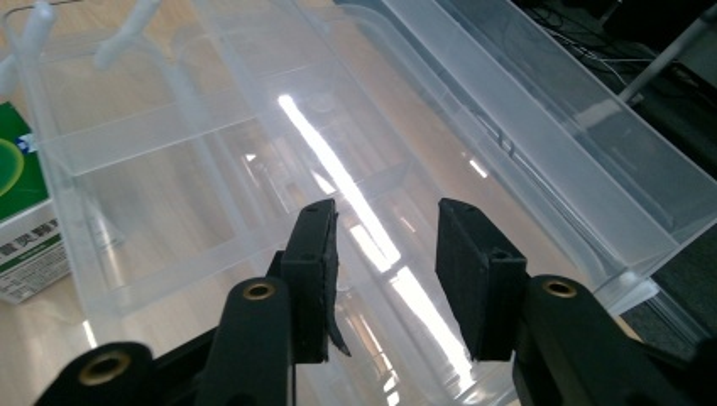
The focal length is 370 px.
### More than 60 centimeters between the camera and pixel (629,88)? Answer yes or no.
Yes.

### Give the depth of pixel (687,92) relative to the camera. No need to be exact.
About 156 centimeters.

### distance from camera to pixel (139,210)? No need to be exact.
About 30 centimeters.

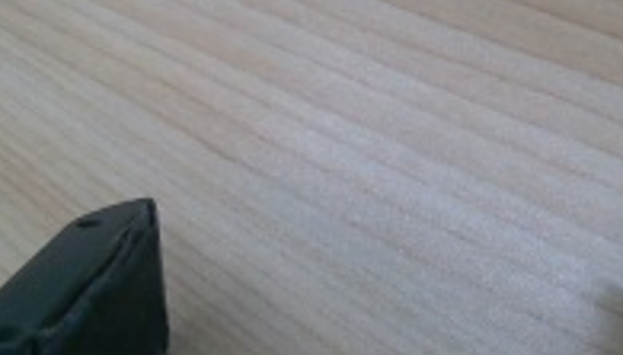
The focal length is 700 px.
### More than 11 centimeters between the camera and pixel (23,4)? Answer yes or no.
Yes.

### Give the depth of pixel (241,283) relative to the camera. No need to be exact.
About 11 centimeters.

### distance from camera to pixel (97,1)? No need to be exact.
About 14 centimeters.

